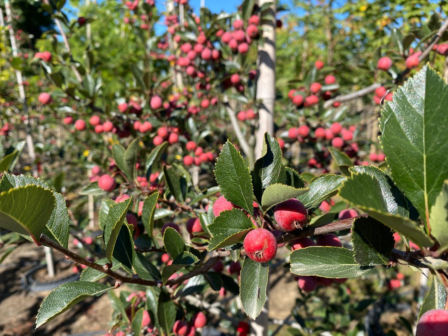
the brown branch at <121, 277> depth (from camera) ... 0.172 m
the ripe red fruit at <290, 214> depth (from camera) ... 0.154 m
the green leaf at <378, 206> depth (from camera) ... 0.119 m
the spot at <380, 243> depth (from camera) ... 0.141 m
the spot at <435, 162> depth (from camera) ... 0.124 m
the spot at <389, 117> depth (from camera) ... 0.129 m
